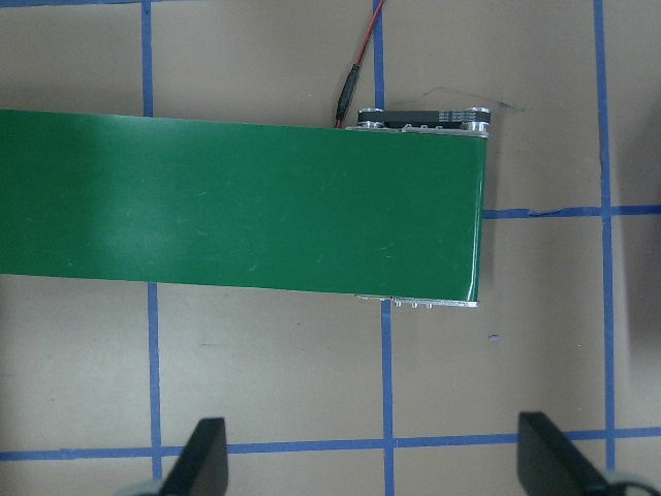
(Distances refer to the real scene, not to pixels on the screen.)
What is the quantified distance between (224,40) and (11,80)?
227 millimetres

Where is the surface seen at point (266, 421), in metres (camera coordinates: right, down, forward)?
(-0.074, 0.188, 0.508)

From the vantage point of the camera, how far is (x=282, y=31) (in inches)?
19.86

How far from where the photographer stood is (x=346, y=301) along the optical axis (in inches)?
20.04

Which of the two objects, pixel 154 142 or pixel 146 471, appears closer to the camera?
pixel 154 142

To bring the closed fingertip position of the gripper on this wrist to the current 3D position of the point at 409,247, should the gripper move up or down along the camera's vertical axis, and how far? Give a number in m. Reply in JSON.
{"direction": "up", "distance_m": 0.058}

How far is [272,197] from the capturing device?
0.44 m

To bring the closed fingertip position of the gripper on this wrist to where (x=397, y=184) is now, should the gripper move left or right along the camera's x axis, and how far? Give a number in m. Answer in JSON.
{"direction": "right", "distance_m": 0.045}

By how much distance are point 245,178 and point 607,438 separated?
47.3 cm

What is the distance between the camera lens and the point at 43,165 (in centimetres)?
43.2

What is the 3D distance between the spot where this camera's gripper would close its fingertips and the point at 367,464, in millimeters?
394

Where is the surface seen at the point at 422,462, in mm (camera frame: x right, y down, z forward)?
(93, 234, 512)

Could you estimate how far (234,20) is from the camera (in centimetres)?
50.3

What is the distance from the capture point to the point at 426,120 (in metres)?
0.45

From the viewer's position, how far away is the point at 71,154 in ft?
1.42

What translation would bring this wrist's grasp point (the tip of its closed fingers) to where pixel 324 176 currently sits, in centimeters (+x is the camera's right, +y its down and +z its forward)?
(-2.2, -12.3, 27.7)

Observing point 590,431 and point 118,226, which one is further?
point 590,431

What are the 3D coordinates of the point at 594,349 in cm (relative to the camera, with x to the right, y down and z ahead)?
(27.9, 11.4, 51.6)

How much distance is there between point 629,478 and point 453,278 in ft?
1.05

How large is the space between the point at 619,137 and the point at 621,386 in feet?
0.89

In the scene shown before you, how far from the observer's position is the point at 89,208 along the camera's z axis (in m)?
0.43

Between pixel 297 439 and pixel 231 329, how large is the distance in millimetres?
138

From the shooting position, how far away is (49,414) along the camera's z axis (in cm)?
50.2

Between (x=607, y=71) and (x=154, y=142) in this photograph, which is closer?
(x=154, y=142)

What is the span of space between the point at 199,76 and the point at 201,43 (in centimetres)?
3.5
